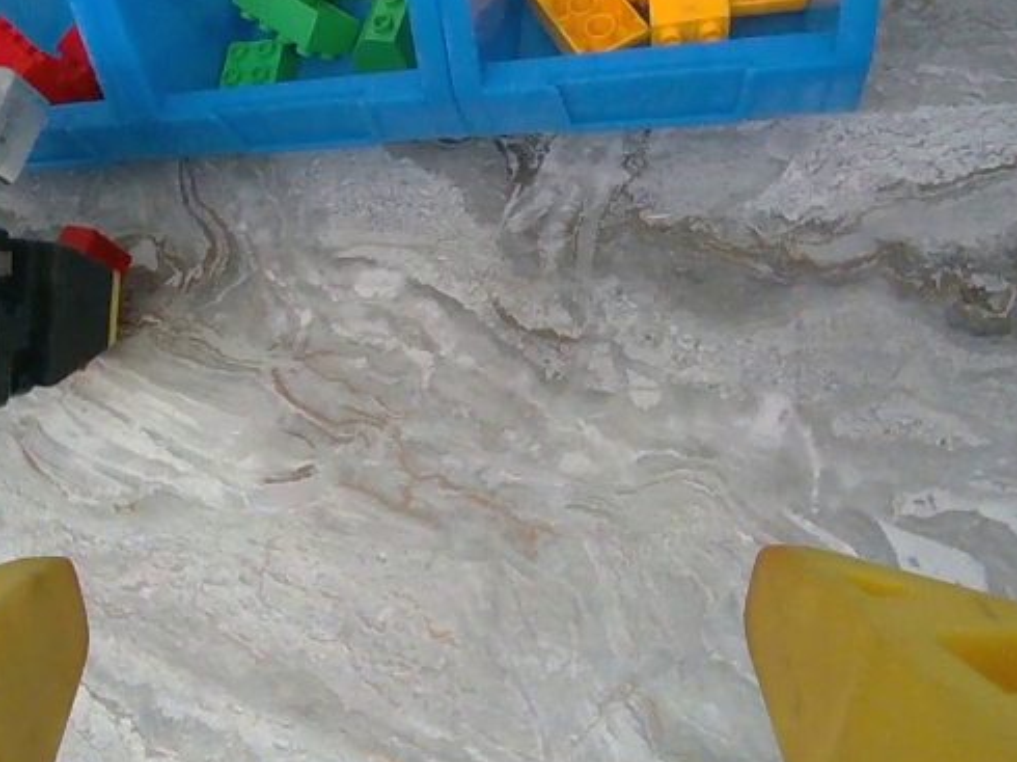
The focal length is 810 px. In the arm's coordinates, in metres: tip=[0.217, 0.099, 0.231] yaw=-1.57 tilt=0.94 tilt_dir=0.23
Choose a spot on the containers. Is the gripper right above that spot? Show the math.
Containers: pixel (304, 117)
Going straight down, the gripper lands at: (606, 653)
Offset right in the picture: about -0.100 m
Offset up in the picture: about 0.220 m
Picture right, in the arm's axes = (cos(yaw), sin(yaw)) = (cos(-1.57), sin(-1.57)) = (0.001, -1.000)
Picture up, in the arm's axes = (-sin(yaw), cos(yaw)) = (1.000, 0.001)
Move = offset right * picture right + offset up * picture up = -0.100 * (0.001, -1.000) + 0.220 * (1.000, 0.001) = (0.220, 0.100) m
Goal = tip + move = (0.217, 0.099) + (0.220, 0.100) = (0.437, 0.199) m
Distance to move = sqrt(0.220^2 + 0.100^2) = 0.242 m
Lined up (within 0.02 m)? 0.242 >= 0.02, so no
